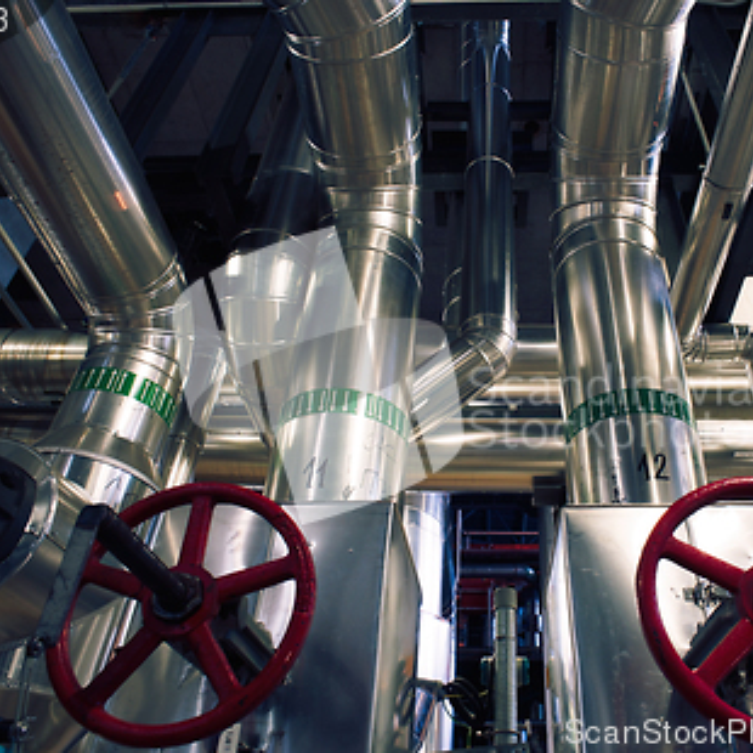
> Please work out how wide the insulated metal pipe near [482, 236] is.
0.18 metres
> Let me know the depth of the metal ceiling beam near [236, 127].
3.39 metres
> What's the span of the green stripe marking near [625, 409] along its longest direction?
0.36 metres
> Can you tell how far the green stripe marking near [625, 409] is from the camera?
2.53 metres
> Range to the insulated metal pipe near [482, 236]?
3.55 metres
